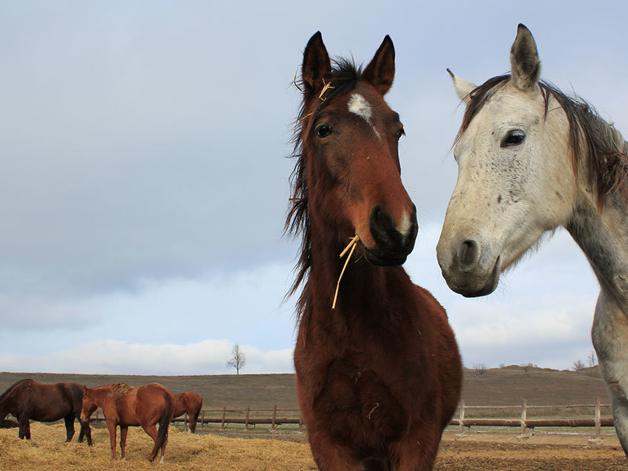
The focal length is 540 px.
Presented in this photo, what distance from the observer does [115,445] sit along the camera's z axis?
11.1 m

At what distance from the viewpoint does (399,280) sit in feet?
10.9

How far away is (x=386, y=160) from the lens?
2688 millimetres

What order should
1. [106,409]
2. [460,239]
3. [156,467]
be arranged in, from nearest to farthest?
[460,239], [156,467], [106,409]

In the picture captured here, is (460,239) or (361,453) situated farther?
(361,453)

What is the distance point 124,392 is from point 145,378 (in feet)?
166

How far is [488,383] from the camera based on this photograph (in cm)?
5227

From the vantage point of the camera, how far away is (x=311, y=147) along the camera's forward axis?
3.09 meters

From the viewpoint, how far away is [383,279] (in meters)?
3.12

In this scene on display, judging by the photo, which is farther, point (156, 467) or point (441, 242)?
point (156, 467)

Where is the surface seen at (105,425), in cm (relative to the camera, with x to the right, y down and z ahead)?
(-953, 867, 2507)

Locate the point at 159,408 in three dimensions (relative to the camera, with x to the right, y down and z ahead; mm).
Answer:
(-3209, 3591, 11353)

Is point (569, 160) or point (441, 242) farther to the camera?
point (569, 160)

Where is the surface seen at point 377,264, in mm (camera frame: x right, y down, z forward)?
(285, 131, 2436)

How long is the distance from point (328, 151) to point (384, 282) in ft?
2.73

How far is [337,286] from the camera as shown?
2.95 meters

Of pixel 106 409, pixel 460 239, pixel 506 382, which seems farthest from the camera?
pixel 506 382

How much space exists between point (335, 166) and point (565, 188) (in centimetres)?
111

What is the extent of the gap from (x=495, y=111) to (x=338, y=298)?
1294 millimetres

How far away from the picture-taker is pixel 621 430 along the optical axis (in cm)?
266

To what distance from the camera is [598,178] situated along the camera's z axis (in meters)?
2.61

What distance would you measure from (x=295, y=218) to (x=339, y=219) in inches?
27.9

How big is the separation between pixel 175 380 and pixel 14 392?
4499cm
